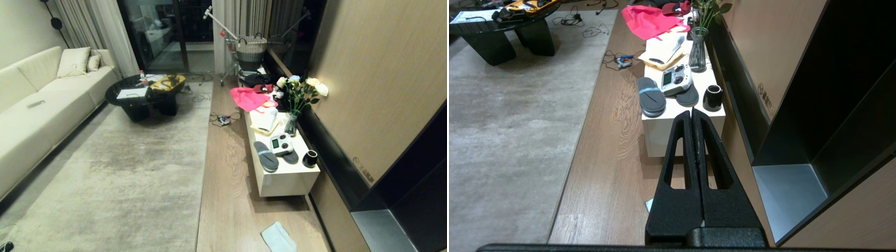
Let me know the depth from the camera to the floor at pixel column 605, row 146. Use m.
1.40 metres.
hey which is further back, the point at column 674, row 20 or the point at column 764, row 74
The point at column 674, row 20.
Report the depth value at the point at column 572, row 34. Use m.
2.39 metres.
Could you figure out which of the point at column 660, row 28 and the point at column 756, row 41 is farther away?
The point at column 660, row 28.
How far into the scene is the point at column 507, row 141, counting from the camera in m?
1.43 metres.
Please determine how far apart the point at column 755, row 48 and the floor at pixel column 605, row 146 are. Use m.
1.01 metres.
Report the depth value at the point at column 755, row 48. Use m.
0.81 metres.
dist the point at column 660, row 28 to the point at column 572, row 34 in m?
1.30 metres.
